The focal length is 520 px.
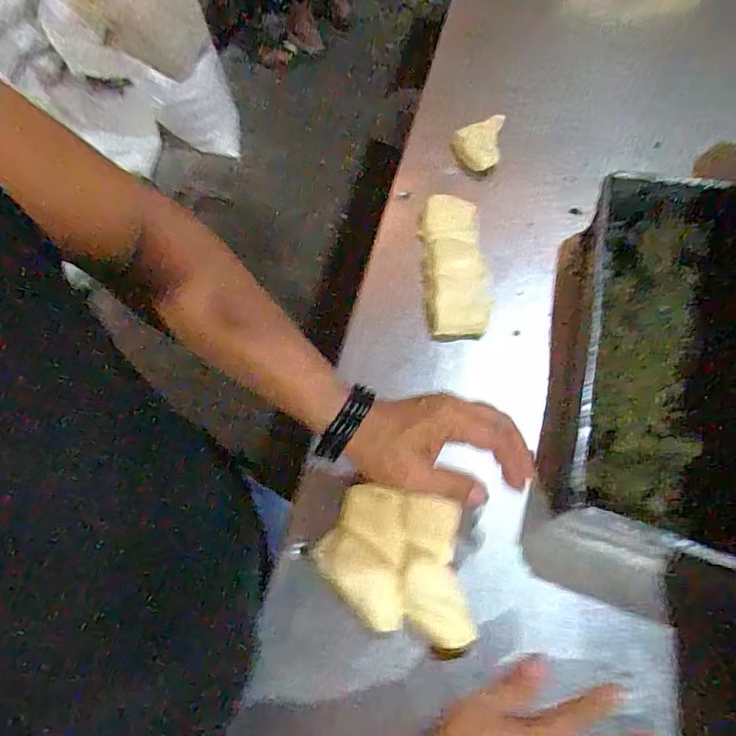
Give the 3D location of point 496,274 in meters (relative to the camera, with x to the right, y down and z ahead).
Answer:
(0.132, -0.096, 0.535)

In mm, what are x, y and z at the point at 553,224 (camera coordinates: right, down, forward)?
(204, -158, 573)

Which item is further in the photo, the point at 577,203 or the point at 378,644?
the point at 577,203

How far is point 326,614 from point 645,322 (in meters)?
0.375

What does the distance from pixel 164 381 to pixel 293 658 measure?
228 mm

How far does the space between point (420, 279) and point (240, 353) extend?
0.243 m

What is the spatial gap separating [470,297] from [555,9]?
565mm

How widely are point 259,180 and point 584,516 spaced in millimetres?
389

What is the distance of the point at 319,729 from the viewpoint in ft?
1.193

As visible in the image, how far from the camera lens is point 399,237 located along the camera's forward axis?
576mm

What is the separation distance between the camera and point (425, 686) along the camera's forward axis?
379 mm

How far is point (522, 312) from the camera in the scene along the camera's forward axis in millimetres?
521

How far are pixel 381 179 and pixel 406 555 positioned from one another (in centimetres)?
30.3

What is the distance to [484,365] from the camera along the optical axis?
520mm

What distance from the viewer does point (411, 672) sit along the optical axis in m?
0.385

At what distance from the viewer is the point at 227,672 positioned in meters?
0.368

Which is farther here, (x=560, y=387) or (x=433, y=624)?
(x=560, y=387)

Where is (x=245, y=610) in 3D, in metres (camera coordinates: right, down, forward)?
(-0.092, 0.182, 0.392)

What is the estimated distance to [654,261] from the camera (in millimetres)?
501

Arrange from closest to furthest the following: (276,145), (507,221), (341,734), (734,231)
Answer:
(341,734) < (276,145) < (734,231) < (507,221)

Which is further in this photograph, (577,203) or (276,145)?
(577,203)

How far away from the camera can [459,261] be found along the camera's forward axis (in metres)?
0.550

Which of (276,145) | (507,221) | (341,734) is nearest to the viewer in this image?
(341,734)
